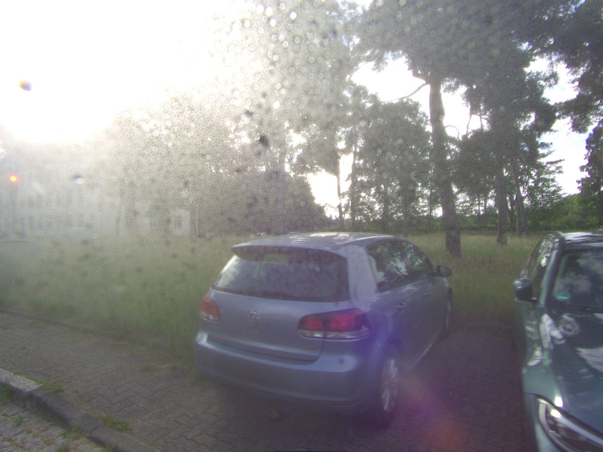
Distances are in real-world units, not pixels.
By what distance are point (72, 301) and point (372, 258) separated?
5.43 metres

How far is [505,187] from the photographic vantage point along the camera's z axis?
20.4m

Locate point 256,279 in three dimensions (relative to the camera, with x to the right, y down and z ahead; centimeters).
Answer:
(-38, 44, 318)

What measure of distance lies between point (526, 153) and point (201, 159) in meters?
17.5

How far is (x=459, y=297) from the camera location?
5.88 m

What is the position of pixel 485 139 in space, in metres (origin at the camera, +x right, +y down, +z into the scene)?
(3.64, -1.65, 7.29)

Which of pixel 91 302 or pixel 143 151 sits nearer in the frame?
pixel 91 302

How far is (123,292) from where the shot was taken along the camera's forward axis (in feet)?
20.0

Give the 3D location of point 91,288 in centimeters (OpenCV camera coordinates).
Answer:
(-361, 103, 638)

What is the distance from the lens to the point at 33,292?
7.07m

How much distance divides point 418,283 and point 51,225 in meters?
67.7

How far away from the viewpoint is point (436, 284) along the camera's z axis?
173 inches

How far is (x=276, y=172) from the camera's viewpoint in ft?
73.9

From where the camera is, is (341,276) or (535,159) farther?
(535,159)

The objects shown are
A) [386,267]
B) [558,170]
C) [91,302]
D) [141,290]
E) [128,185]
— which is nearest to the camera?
[386,267]

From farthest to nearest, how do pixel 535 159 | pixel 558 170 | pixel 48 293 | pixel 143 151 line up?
pixel 558 170
pixel 143 151
pixel 535 159
pixel 48 293

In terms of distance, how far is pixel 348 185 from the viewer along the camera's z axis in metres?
53.4

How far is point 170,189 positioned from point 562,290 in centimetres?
2728

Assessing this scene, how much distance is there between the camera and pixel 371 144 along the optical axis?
257 inches

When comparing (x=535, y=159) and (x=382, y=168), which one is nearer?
(x=535, y=159)

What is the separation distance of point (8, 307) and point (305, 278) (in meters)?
6.56

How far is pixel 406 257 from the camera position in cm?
377

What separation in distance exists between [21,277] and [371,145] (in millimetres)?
7679
